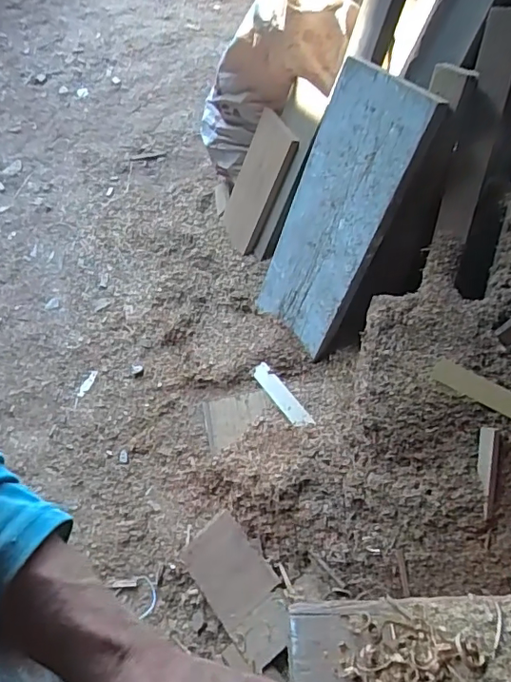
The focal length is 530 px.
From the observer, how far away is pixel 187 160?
6.353 feet

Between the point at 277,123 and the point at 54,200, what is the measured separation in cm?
83.7

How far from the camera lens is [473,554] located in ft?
3.240

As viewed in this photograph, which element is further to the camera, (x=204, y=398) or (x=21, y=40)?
(x=21, y=40)

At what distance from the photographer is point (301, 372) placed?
1.330 meters

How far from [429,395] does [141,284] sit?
35.35 inches

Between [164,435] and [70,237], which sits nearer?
[164,435]

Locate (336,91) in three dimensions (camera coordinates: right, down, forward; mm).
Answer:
(178, -548, 1174)

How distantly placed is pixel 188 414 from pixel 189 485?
0.597ft

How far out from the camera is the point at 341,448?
3.692ft

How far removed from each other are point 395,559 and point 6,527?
2.889 ft

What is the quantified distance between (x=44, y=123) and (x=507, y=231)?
1728mm

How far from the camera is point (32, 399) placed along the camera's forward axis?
54.25 inches

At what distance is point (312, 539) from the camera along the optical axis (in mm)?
1074

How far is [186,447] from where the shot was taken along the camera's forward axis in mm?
1276

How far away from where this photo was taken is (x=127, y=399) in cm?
137.0

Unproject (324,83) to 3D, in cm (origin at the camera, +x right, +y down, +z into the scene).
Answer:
(19.6, -73.7, 152.6)

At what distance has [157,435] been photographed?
4.272 feet

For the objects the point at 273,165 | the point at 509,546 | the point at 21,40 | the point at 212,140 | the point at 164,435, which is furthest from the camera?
the point at 21,40

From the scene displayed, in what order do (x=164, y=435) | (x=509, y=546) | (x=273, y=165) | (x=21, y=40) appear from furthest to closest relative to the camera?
1. (x=21, y=40)
2. (x=273, y=165)
3. (x=164, y=435)
4. (x=509, y=546)

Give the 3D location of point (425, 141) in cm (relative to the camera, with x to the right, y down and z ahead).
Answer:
(33.5, -39.3, 105.5)

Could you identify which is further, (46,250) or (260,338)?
(46,250)

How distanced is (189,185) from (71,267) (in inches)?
19.26
